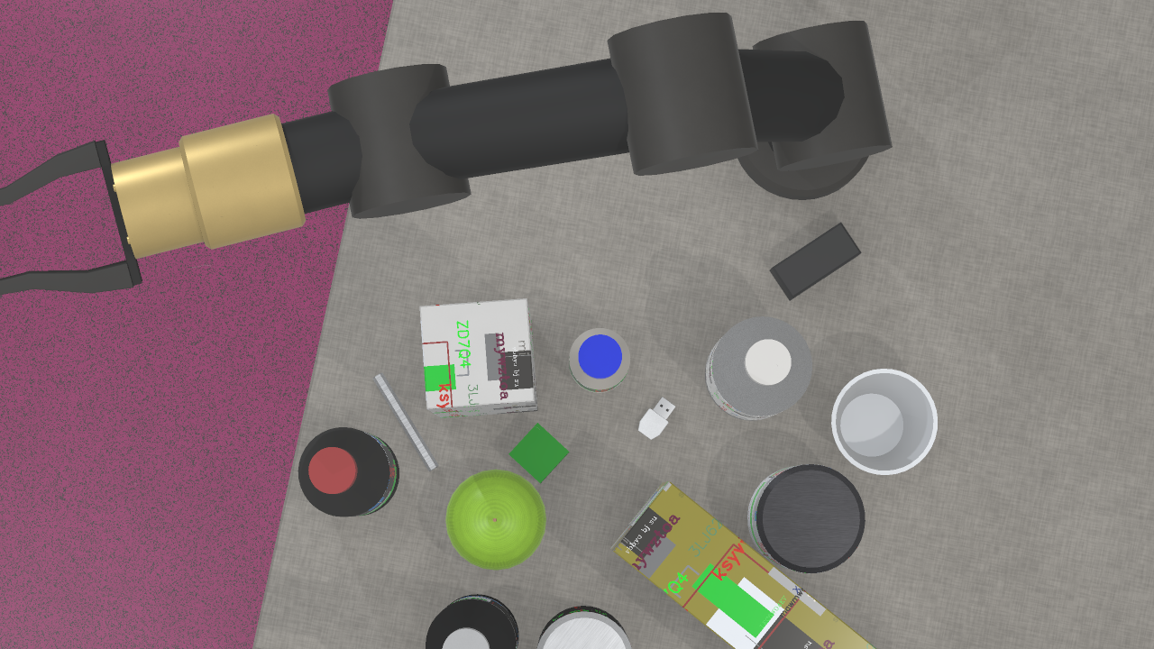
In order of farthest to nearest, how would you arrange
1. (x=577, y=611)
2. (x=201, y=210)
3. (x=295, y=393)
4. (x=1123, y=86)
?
1. (x=295, y=393)
2. (x=1123, y=86)
3. (x=577, y=611)
4. (x=201, y=210)

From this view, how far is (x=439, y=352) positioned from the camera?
1.947 m

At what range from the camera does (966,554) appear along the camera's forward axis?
2.153 m

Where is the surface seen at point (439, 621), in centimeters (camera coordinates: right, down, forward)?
(-9.1, 19.7, 200.1)

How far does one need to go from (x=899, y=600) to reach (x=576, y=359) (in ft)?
0.974

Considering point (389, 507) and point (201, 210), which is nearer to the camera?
point (201, 210)

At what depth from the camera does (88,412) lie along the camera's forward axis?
2812 millimetres

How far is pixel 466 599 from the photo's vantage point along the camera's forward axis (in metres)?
2.032

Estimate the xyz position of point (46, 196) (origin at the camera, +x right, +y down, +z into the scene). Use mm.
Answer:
(-496, -120, 2824)

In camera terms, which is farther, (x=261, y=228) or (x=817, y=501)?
(x=817, y=501)

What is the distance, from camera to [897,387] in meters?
2.108

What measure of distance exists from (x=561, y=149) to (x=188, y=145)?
0.236 meters

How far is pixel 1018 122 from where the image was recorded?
7.123 feet

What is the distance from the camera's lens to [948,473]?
2.156 metres

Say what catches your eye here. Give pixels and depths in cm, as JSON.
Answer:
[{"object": "bottle", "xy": [758, 369], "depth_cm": 197.4}, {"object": "cup", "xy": [884, 422], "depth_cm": 215.4}]

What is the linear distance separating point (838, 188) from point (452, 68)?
291 mm

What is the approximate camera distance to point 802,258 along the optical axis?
213.6 centimetres

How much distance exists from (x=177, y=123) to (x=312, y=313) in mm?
219
